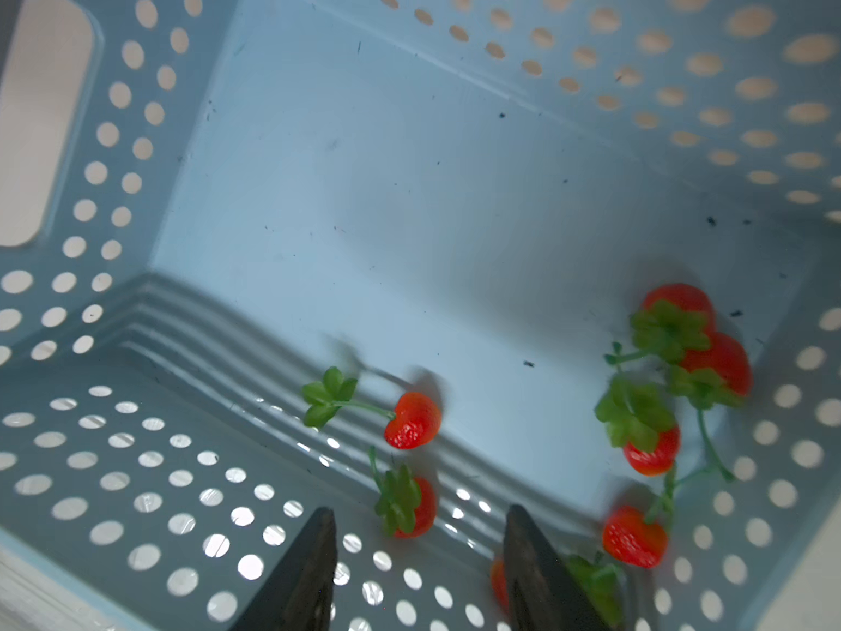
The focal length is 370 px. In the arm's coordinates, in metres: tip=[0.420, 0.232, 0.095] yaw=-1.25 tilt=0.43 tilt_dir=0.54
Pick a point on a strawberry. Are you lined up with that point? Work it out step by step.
Strawberry: at (634, 541)
Spot straight below the gripper: (422, 437)
Offset right in the image ≈ 0.090 m
Offset up in the image ≈ -0.036 m
Image right, in the arm's axes = (cos(yaw), sin(yaw)) = (cos(-1.25), sin(-1.25)) = (0.315, -0.949)
Image up, in the arm's axes = (-sin(yaw), cos(yaw)) = (0.949, 0.315)
Move = offset right * image right + offset up * image up = 0.090 * (0.315, -0.949) + (-0.036) * (0.949, 0.315) = (-0.006, -0.097) m
Goal = tip + move = (0.420, 0.232) + (-0.006, -0.097) = (0.414, 0.135) m
Distance to move = sqrt((-0.006)^2 + (-0.097)^2) = 0.097 m
Lined up (within 0.02 m)? 0.097 >= 0.02, so no
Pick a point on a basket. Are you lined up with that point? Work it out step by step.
Basket: at (405, 192)
Spot straight below the gripper: (422, 437)
Offset right in the image ≈ -0.009 m
Offset up in the image ≈ 0.103 m
Image right, in the arm's axes = (cos(yaw), sin(yaw)) = (cos(-1.25), sin(-1.25)) = (0.315, -0.949)
Image up, in the arm's axes = (-sin(yaw), cos(yaw)) = (0.949, 0.315)
Move = offset right * image right + offset up * image up = -0.009 * (0.315, -0.949) + 0.103 * (0.949, 0.315) = (0.095, 0.041) m
Goal = tip + move = (0.420, 0.232) + (0.095, 0.041) = (0.515, 0.273) m
Distance to move = sqrt(0.095^2 + 0.041^2) = 0.103 m
Lined up (within 0.02 m)? 0.103 >= 0.02, so no
